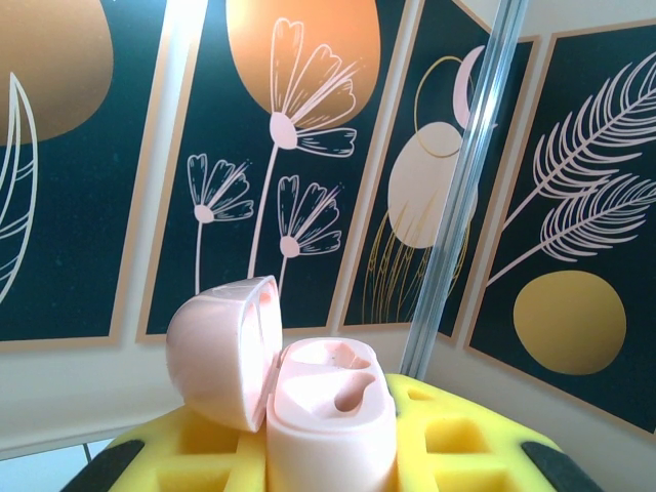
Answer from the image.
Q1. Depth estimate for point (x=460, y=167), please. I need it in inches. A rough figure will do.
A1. Depth: 33 inches.

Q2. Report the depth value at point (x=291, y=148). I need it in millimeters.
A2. Estimated at 583 millimeters.

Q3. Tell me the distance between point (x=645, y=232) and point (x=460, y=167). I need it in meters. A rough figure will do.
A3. Close to 0.34 meters.

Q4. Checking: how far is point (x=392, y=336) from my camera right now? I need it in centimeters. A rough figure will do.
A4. About 85 centimeters from the camera.

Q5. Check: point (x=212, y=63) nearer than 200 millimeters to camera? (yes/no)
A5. No

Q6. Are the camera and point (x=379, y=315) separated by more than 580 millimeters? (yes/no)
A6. Yes

